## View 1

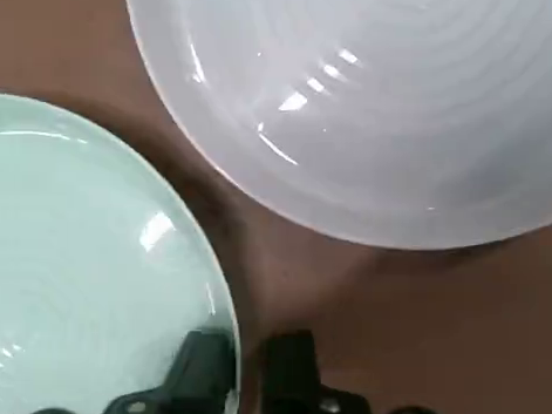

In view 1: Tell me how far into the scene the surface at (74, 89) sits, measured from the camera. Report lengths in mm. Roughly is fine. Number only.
173
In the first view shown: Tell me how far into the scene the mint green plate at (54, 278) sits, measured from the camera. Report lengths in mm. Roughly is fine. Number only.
181
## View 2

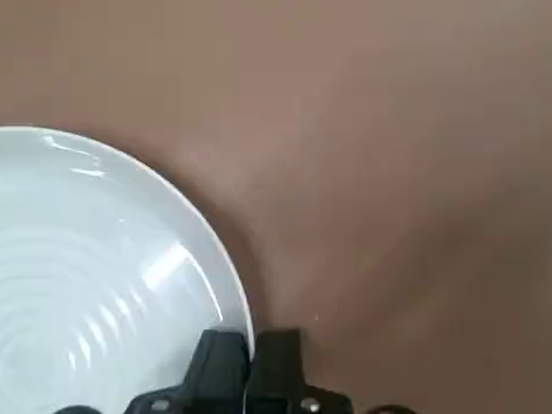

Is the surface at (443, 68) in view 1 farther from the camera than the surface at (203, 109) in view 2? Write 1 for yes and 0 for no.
0
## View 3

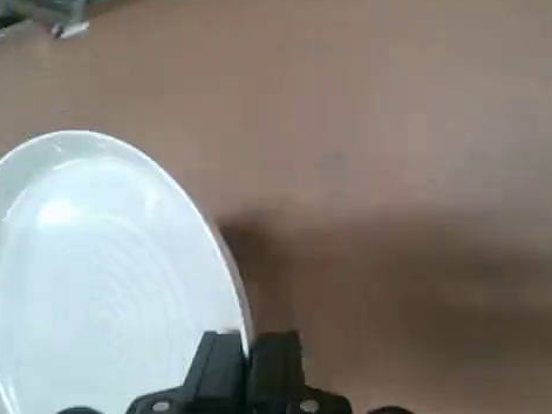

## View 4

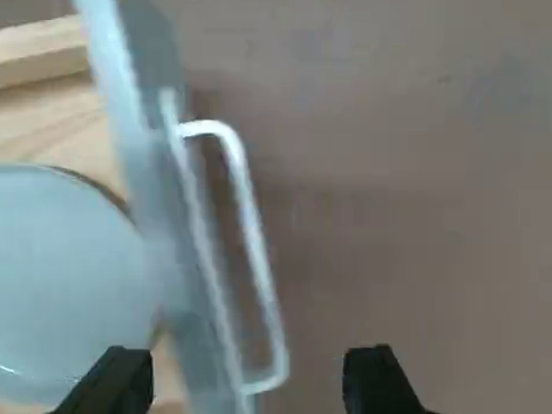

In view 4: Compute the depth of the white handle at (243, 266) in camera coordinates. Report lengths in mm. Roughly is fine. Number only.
526
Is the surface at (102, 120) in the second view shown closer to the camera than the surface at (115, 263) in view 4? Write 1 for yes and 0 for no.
1
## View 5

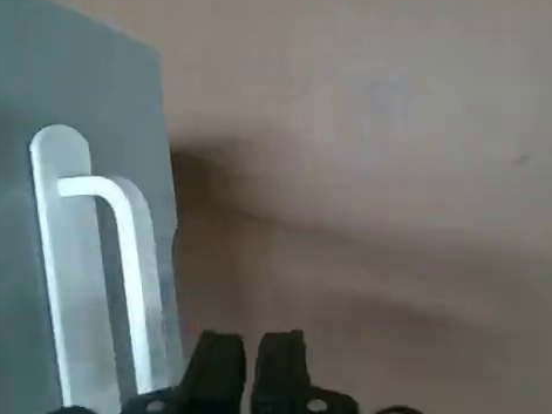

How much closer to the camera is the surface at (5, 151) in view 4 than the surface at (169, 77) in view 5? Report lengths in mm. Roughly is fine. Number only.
115
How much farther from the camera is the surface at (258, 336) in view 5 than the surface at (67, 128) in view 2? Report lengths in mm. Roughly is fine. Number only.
249
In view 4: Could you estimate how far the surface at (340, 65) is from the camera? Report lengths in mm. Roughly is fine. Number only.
480
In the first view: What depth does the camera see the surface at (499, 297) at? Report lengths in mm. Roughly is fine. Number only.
158
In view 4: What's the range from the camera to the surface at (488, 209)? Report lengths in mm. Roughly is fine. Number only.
518
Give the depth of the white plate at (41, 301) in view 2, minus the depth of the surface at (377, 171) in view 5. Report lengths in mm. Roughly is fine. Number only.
-211
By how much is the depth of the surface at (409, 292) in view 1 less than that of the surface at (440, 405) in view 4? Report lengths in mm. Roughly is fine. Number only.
411
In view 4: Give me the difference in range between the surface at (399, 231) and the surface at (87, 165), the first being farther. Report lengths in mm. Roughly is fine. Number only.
200
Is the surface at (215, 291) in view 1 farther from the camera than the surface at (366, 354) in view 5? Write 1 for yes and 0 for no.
0
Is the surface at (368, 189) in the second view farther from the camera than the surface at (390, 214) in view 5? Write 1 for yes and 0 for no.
0
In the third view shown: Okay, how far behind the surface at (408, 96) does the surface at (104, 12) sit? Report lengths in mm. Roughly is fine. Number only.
246
